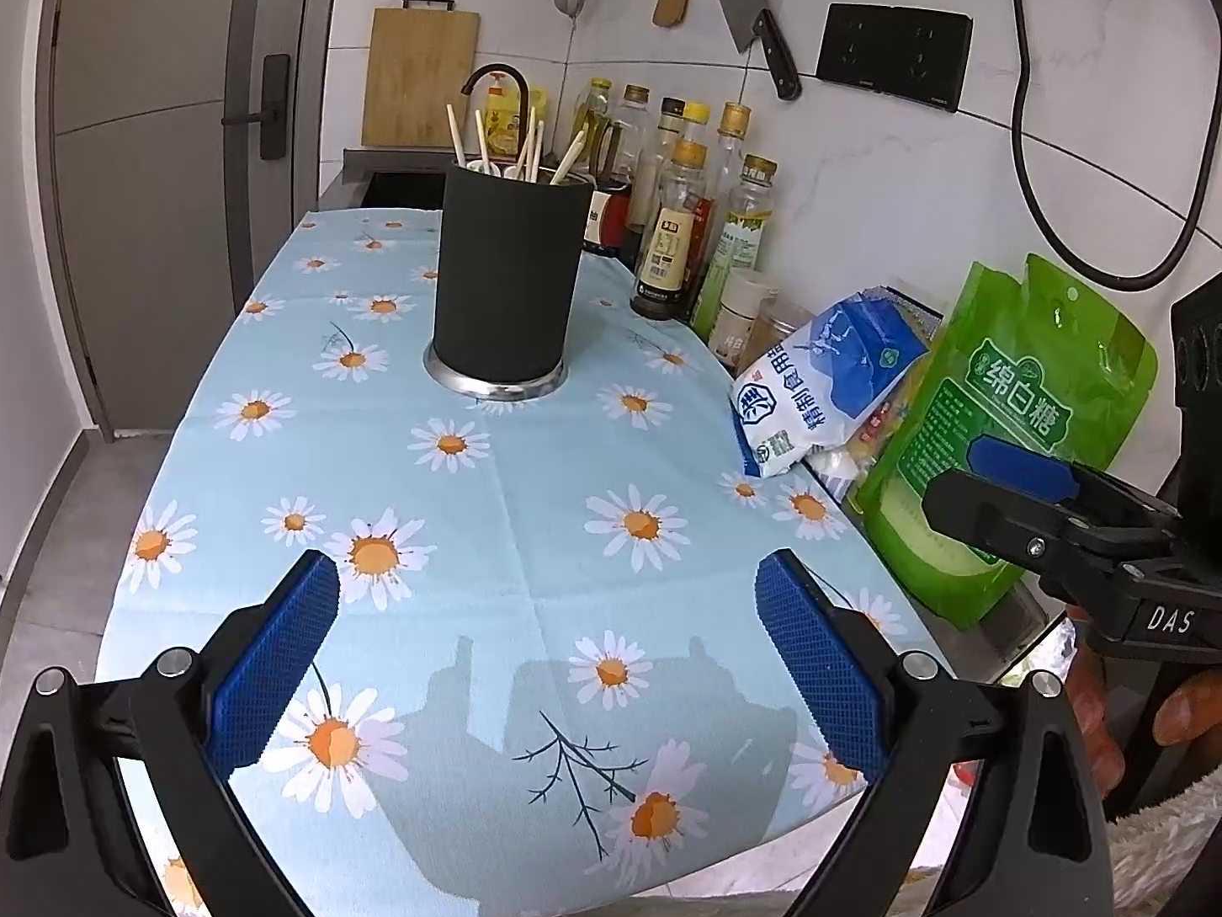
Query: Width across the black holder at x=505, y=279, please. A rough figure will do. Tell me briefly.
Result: Edge to edge, the black holder at x=505, y=279 spans 100 mm.
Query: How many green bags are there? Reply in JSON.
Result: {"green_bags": 1}
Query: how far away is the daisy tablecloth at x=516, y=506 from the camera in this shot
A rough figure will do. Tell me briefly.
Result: The daisy tablecloth at x=516, y=506 has a depth from the camera of 306 mm.
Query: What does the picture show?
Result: A kitchen counter covered with a light blue daisy-print cloth, with a black container of chopsticks, sauce bottles and food bags on it, seen between black and blue gripper jaws.
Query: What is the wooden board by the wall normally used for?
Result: Chopping food on
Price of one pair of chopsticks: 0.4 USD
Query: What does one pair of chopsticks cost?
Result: 0.4 USD
